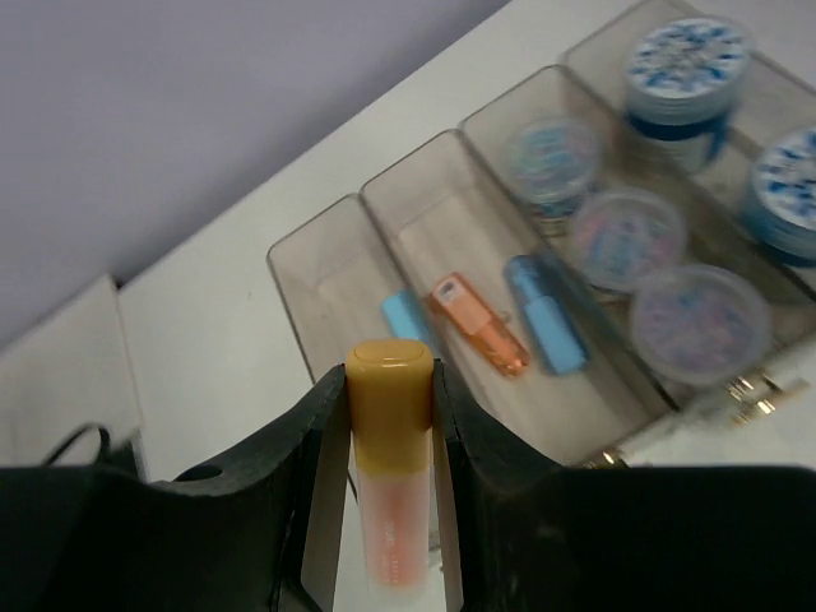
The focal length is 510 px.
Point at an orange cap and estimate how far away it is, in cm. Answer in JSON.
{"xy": [389, 372], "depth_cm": 12.6}
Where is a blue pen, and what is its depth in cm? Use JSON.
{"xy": [551, 328], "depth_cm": 30.2}
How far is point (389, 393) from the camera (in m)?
0.13
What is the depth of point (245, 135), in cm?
45.6
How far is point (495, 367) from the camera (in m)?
0.32
